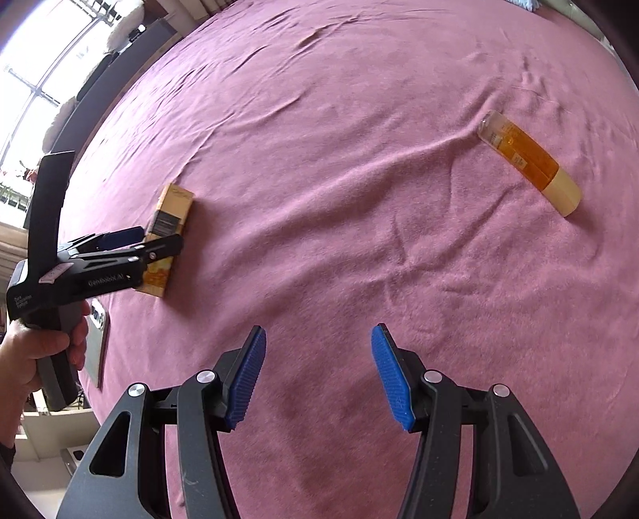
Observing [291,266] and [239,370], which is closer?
[239,370]

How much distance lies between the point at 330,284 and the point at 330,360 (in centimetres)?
6.0

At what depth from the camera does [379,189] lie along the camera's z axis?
19.7 centimetres

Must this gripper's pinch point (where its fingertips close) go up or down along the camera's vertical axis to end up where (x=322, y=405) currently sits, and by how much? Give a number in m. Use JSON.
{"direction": "down", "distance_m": 0.073}

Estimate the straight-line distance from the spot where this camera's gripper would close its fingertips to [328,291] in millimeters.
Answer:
65

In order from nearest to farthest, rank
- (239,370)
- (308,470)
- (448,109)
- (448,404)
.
(448,404) → (239,370) → (308,470) → (448,109)

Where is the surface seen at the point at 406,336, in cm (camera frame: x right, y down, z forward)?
(6.5, 5.1, 16.9)

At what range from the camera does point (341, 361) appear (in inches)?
7.00

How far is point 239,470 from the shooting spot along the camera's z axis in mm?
178

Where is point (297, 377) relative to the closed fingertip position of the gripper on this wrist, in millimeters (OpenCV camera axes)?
(-18, 51, 54)

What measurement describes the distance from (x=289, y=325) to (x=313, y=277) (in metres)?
0.044

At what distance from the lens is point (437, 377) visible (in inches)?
2.92

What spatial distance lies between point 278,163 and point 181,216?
123mm

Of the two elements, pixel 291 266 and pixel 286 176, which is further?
pixel 286 176

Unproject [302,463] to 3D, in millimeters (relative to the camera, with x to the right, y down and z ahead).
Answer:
(-13, 172, 165)

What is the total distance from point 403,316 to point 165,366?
0.257m

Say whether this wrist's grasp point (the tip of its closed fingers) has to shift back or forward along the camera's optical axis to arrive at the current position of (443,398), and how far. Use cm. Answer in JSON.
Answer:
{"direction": "back", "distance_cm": 6.6}

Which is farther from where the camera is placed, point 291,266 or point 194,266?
point 194,266

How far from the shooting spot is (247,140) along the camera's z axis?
256 millimetres

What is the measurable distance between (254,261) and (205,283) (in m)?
0.059

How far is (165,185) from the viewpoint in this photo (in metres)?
0.287

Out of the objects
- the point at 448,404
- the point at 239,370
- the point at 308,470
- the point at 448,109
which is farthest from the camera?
the point at 448,109

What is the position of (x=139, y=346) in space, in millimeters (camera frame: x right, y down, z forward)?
(-231, 101, 244)

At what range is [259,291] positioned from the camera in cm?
20.6

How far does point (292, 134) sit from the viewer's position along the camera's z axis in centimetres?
23.8

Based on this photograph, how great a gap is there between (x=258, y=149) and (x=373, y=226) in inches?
6.25

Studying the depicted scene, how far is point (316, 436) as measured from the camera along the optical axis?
169 mm
